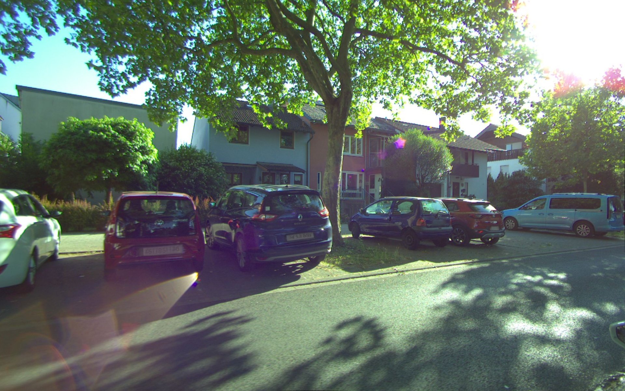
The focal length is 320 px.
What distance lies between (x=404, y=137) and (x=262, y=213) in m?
17.5

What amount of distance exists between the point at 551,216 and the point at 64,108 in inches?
954

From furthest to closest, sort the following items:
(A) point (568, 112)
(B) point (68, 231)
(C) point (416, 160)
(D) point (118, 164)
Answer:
1. (C) point (416, 160)
2. (A) point (568, 112)
3. (D) point (118, 164)
4. (B) point (68, 231)

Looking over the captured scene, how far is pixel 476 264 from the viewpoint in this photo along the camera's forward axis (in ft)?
24.3

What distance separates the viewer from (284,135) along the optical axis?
2534 cm

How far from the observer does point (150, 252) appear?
210 inches

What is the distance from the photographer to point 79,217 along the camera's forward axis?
36.6 feet

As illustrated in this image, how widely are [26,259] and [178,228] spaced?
6.93 feet

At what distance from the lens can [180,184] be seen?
1638 cm

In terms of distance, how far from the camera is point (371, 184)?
25.8 metres

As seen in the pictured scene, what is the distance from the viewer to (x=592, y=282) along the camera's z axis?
19.6 feet

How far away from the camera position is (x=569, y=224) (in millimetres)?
14123

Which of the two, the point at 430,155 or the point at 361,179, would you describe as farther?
the point at 361,179

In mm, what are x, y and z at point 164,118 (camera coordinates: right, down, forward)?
(-4824, -2439, 10298)

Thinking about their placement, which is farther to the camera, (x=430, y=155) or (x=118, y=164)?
(x=430, y=155)

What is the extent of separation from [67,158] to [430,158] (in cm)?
1855

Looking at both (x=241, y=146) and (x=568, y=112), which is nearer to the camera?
(x=568, y=112)

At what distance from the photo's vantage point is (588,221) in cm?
1344

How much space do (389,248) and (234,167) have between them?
15.6 m

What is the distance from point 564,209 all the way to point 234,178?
61.1 feet

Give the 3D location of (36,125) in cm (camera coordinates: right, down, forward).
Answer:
(-1370, -342, 1578)

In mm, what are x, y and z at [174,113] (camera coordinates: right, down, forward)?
(-4566, -2640, 10413)

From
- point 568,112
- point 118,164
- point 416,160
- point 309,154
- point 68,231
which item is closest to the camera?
point 68,231
